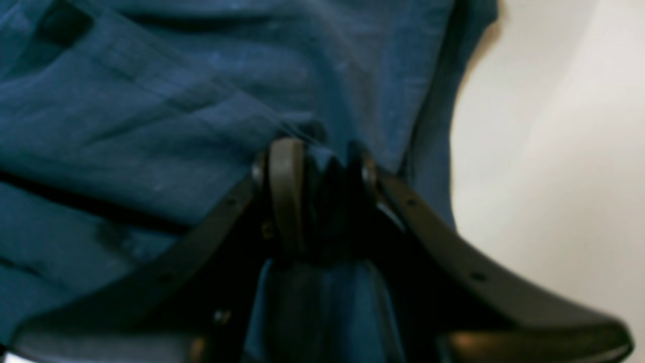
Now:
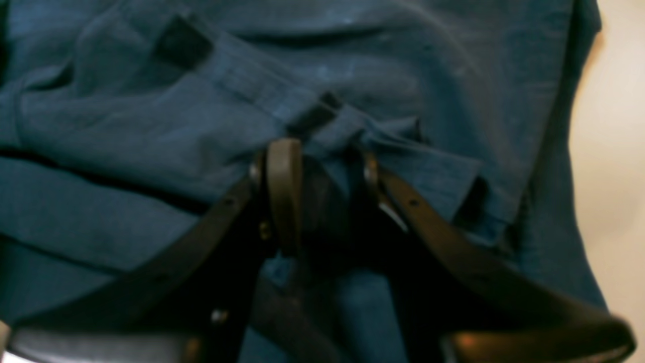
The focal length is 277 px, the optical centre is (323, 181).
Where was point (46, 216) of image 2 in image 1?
out of view
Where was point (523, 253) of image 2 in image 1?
hidden
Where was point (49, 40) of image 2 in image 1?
out of view
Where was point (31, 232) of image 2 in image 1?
out of view
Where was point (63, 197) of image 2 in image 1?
out of view
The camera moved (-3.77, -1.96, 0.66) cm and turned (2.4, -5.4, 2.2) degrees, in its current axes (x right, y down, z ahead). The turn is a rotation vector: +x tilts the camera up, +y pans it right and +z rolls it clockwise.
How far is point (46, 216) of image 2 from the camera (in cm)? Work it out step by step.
Match in image 1: out of view, so can't triangulate
Depth by eye ≈ 10.7 cm
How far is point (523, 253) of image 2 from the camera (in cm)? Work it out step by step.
Match in image 1: hidden, so can't triangulate
Depth by eye ≈ 10.2 cm
